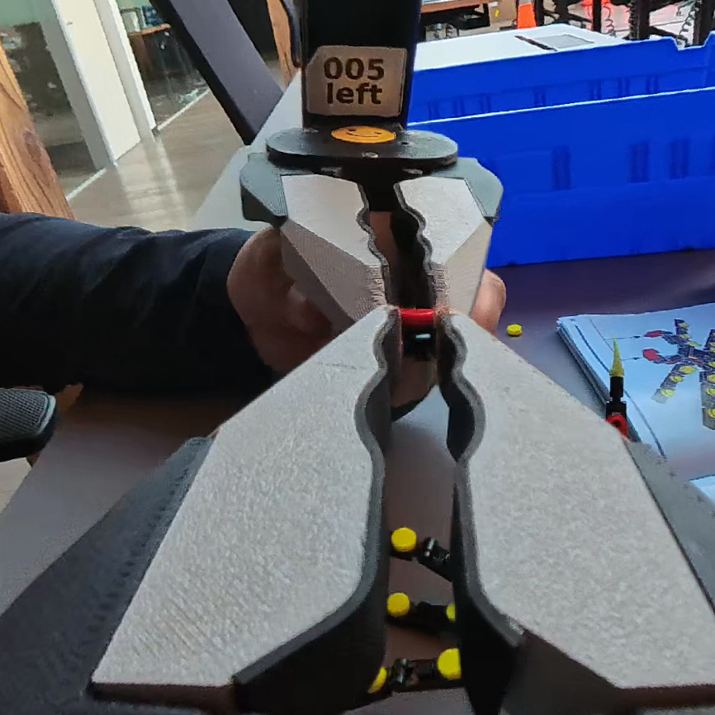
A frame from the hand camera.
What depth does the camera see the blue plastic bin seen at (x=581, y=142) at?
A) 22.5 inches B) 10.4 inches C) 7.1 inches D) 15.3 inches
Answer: D)
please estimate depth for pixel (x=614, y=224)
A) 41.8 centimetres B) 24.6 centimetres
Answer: A)
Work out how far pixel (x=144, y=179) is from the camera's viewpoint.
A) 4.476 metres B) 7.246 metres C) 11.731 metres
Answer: A)
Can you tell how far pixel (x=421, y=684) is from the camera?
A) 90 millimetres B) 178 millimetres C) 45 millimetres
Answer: B)
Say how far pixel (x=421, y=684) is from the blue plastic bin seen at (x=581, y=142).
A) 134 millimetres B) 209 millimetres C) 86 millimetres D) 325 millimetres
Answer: D)
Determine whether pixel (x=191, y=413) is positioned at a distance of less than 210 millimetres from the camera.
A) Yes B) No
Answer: B)
